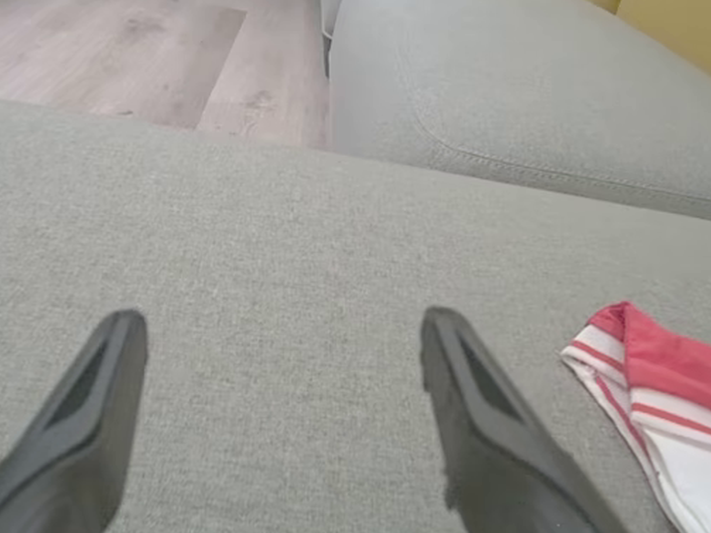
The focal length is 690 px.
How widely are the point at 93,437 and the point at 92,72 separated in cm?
163.3

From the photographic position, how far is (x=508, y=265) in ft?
1.21

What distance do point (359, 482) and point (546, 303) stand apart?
154mm

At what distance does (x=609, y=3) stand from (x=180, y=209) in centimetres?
161.1

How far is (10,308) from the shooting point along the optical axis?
0.858 ft

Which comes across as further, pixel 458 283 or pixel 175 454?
pixel 458 283

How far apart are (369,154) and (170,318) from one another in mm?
534

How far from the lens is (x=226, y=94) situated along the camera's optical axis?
1587 millimetres

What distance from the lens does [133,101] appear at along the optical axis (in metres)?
1.44

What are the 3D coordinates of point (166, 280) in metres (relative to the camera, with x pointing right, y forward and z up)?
(-0.083, 0.297, -0.006)

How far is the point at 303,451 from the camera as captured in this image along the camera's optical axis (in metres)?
0.23

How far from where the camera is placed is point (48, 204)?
33.3 cm

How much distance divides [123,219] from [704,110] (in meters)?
0.72

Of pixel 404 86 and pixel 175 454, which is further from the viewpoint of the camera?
pixel 404 86

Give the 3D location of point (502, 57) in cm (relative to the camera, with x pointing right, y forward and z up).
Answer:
(17.3, 84.7, 24.9)

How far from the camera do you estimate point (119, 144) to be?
418mm

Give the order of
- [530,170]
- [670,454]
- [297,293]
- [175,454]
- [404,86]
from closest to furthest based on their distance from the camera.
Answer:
[175,454], [670,454], [297,293], [530,170], [404,86]

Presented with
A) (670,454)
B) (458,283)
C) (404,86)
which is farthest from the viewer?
(404,86)

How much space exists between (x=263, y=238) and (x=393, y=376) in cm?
10.7

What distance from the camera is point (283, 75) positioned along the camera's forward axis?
1802 mm

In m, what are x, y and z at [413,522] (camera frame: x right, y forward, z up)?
(0.018, 0.223, -0.082)

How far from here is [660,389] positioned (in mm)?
275

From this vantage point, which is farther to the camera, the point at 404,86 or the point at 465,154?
the point at 404,86
